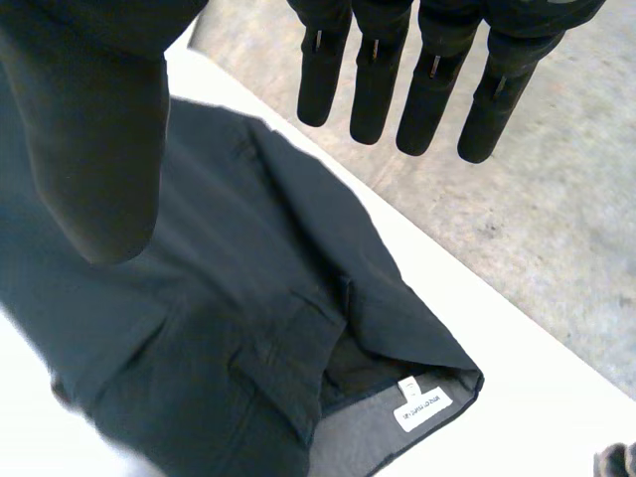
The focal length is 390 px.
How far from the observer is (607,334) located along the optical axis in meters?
0.567

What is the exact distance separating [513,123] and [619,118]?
5.11 inches

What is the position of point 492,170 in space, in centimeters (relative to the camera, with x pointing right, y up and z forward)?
(28.1, 10.3, 61.7)

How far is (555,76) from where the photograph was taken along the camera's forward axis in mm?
555

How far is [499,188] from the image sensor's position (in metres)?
0.616

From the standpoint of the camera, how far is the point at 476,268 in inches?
25.69

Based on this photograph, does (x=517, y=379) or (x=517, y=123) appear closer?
(x=517, y=379)

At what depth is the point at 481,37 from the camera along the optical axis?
59.6 centimetres

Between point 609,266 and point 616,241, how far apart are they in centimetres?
3.7

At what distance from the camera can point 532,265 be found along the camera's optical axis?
0.607 m

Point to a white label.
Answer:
(423, 405)

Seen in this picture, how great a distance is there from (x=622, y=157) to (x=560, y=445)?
39.1 centimetres

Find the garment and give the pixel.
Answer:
[248,328]

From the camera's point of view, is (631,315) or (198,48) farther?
(198,48)

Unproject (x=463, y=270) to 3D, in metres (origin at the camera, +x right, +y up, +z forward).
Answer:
(0.243, -0.058, 0.637)

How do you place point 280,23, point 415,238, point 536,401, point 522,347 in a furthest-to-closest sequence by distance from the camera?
point 280,23, point 415,238, point 522,347, point 536,401

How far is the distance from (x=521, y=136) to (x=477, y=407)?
0.422 m

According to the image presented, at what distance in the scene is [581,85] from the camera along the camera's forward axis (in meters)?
0.539

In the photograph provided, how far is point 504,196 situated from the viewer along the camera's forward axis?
614 mm
